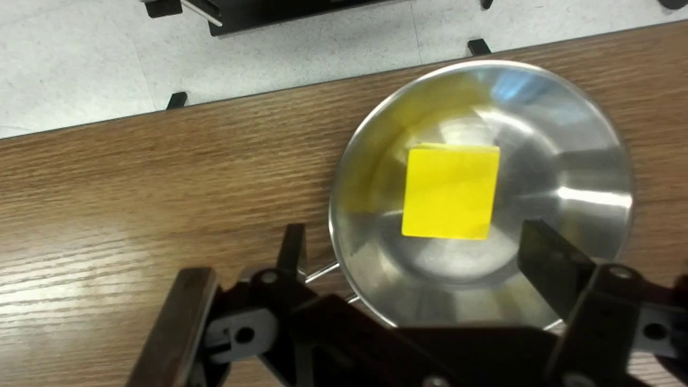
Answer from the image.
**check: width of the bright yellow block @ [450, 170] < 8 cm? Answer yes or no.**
yes

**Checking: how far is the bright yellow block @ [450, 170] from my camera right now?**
approx. 17.3 cm

